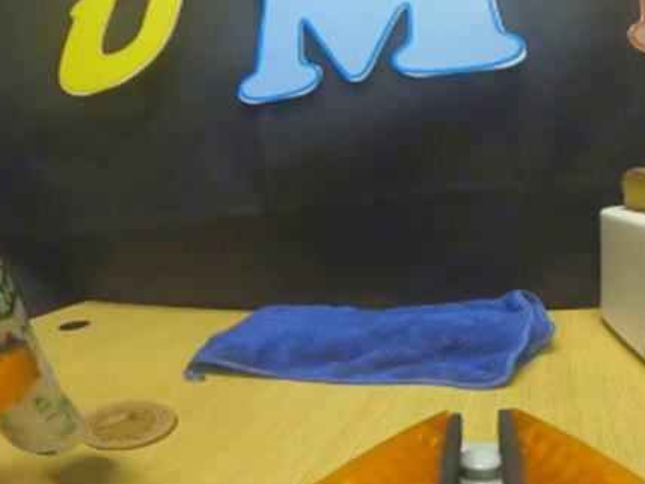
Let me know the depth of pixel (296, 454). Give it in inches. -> 11.9
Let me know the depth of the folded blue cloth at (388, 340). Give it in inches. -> 17.0
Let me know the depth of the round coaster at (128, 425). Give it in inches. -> 14.0
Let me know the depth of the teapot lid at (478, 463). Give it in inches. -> 4.3
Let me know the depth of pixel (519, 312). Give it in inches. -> 16.6
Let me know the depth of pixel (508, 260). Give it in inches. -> 20.3
